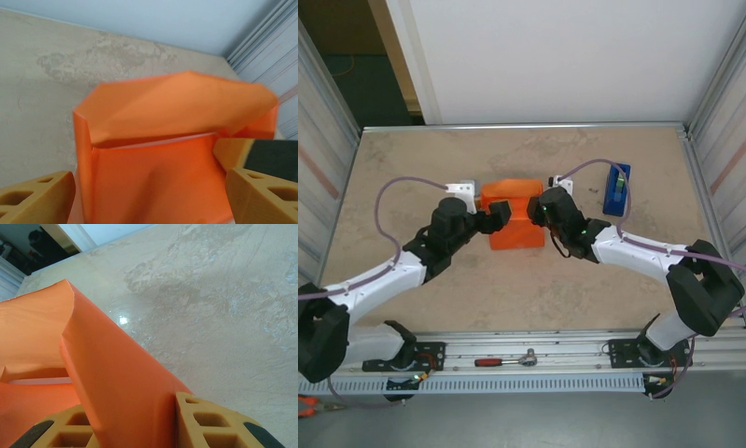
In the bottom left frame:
> which is nearer, pixel (279, 259) or the paper at (117, 378)
Answer in a sentence.
Checking pixel (279, 259) against the paper at (117, 378), the one with less depth is the paper at (117, 378).
> Which is closest to the camera between pixel (278, 407) and pixel (192, 337)? Tell me briefly.
Depth-wise, of pixel (278, 407) and pixel (192, 337), the nearer is pixel (278, 407).
> need distance pixel (278, 407) to the paper at (117, 378)
Answer in a sentence.
The distance of pixel (278, 407) from the paper at (117, 378) is about 19.1 cm.
> Hey, which is nearer the camera, pixel (176, 321) or pixel (241, 425)? Answer in a sentence.
Of pixel (176, 321) and pixel (241, 425), nearest the camera position is pixel (241, 425).
